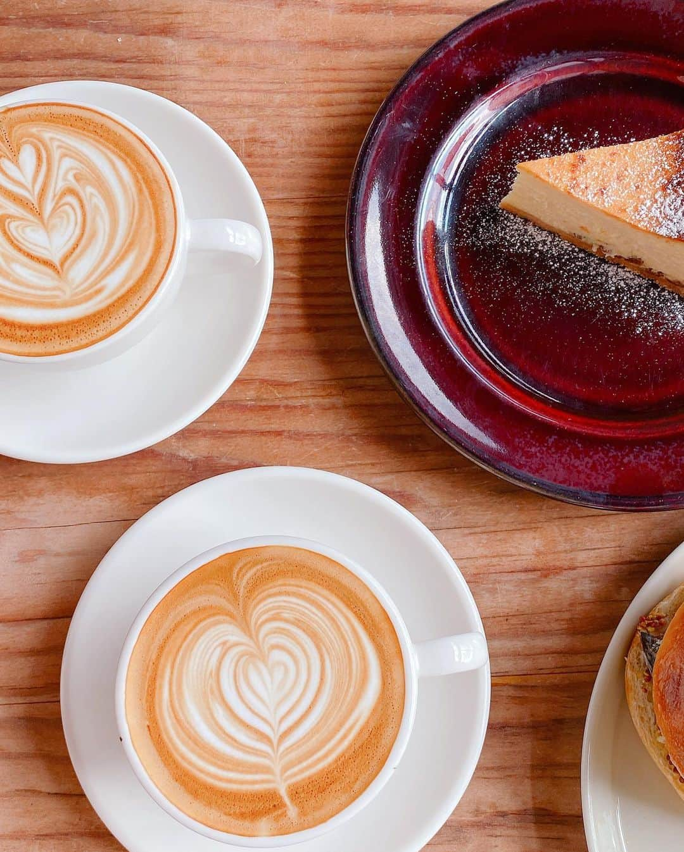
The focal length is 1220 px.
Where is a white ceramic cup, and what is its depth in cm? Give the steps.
Position in the image: (412, 664)
Edge pixels: (120, 730), (486, 643)
Size in the image = sqrt((486 - 120)^2 + (730 - 643)^2) = 376 px
Physical size ≈ 13.0 cm
Distance from the camera = focal length * physical size / size in the image = 1220 * 13.0 / 376 = 42.2 cm
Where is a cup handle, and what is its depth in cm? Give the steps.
Position in the image: (451, 654)
Edge pixels: (416, 661), (486, 647)
Size in the image = sqrt((486 - 416)^2 + (661 - 647)^2) = 71 px
Physical size ≈ 2.5 cm
Distance from the camera = focal length * physical size / size in the image = 1220 * 2.5 / 71 = 43.0 cm
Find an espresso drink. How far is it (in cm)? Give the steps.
Position in the image: (266, 692)
Edge pixels: (204, 822), (325, 556)
Size in the image = sqrt((325 - 204)^2 + (822 - 556)^2) = 292 px
Physical size ≈ 10.2 cm
Distance from the camera = focal length * physical size / size in the image = 1220 * 10.2 / 292 = 42.6 cm
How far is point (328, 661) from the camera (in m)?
0.43
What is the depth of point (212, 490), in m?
0.46
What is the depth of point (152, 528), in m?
0.46
